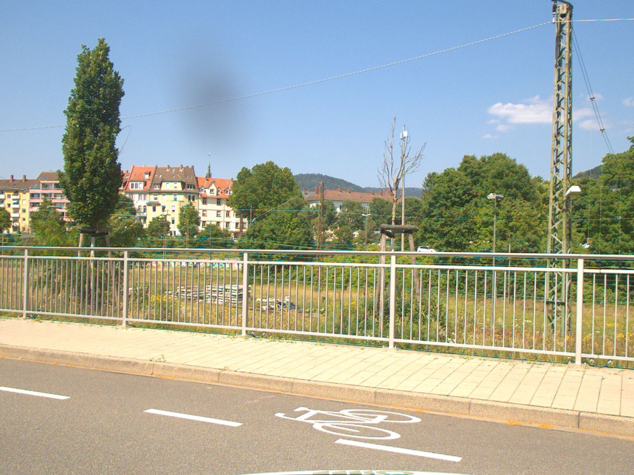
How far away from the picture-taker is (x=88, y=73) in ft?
44.6

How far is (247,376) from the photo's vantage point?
756cm

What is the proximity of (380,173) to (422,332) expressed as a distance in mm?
2615

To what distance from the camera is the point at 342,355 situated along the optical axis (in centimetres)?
842

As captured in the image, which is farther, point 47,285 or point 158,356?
point 47,285

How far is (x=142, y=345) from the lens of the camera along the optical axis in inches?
368

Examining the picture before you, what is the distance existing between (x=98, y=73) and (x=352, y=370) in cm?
935

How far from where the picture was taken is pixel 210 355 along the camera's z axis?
853 centimetres

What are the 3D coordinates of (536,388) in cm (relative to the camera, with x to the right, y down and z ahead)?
(229, 150, 665)

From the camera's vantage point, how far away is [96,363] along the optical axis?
27.7 ft

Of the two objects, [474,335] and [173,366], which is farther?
[474,335]

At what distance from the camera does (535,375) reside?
7178 mm

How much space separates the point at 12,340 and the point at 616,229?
80837mm

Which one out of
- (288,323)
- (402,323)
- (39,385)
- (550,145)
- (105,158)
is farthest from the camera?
(550,145)

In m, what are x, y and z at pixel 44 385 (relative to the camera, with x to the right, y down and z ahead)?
(-3.08, 1.60, 7.31)

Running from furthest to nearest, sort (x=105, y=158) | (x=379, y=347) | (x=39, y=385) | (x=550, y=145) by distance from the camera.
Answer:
(x=550, y=145)
(x=105, y=158)
(x=379, y=347)
(x=39, y=385)

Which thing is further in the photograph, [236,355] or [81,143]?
[81,143]

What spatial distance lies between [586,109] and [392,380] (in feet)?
57.0

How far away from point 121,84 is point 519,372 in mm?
10519

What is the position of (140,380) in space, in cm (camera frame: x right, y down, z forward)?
(-209, 163, 765)

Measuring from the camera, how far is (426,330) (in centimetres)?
1026

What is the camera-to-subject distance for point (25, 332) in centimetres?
1054

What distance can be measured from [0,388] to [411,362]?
4.77m
